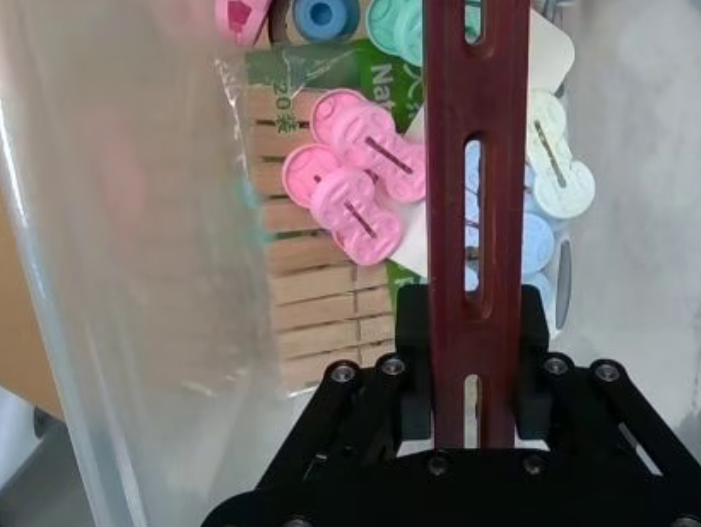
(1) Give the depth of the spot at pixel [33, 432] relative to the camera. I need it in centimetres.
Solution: 85.2 cm
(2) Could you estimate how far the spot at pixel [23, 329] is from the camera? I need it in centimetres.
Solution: 50.6 cm
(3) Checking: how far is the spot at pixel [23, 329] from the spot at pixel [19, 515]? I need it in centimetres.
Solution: 82.4 cm
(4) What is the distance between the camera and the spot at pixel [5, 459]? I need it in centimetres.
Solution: 83.7 cm
